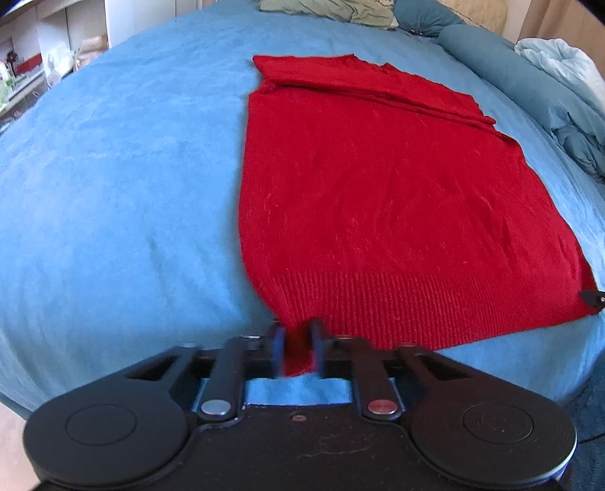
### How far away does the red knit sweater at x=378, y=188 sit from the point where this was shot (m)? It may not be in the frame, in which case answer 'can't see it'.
0.218 meters, roughly.

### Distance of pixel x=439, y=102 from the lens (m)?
I'd say 0.376 meters.

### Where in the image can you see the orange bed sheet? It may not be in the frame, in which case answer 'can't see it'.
can't see it

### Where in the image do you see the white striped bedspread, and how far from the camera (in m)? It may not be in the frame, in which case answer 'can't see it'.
can't see it

